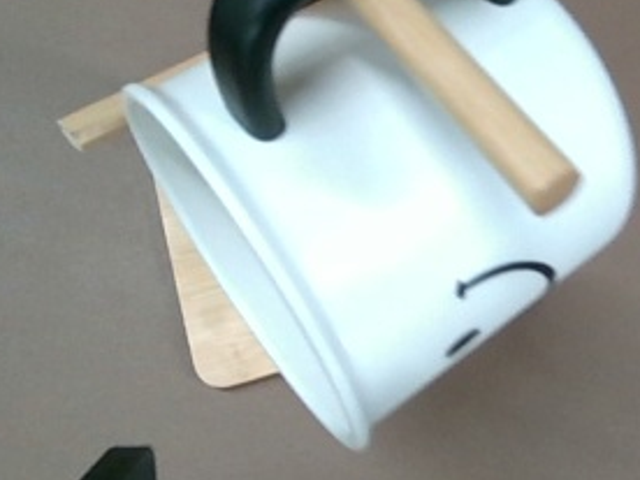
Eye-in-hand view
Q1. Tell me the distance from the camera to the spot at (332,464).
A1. 45.2 centimetres from the camera.

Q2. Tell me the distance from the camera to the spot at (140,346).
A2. 46.7 centimetres from the camera.

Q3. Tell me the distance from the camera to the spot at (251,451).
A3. 45.5 centimetres from the camera.

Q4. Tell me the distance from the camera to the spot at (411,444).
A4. 45.2 centimetres from the camera.

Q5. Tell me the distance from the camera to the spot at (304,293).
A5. 17.1 centimetres from the camera.

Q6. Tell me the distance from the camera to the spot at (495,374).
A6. 45.5 centimetres from the camera.

